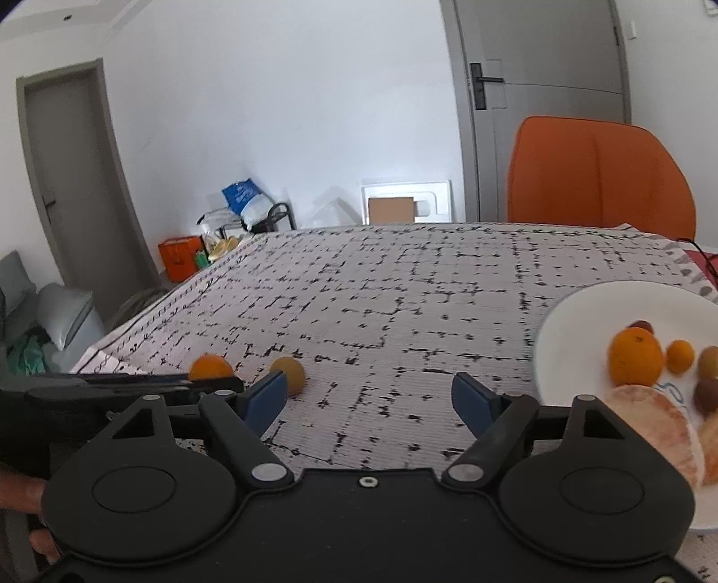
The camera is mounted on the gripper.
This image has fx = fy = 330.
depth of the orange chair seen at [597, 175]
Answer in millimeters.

569

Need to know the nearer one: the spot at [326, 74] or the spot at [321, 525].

spot at [321, 525]

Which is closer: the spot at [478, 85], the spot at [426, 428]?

spot at [426, 428]

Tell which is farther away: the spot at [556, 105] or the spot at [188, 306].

spot at [556, 105]

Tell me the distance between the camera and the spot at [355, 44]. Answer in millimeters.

1317

